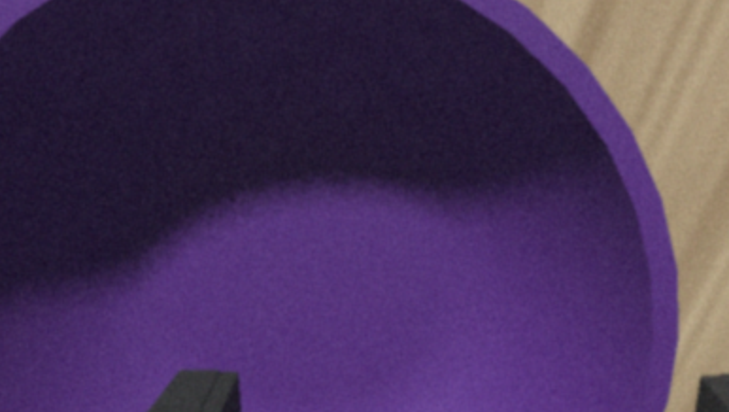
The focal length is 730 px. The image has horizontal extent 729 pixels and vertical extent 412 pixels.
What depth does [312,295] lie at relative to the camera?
0.113m

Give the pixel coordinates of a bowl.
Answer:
(297, 248)

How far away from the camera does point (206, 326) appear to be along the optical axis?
115 millimetres

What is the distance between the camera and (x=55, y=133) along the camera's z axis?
0.323 feet

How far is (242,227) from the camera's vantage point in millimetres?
111

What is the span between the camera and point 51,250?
0.106 metres

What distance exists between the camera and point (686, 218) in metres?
0.109

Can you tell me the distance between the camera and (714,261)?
0.363ft
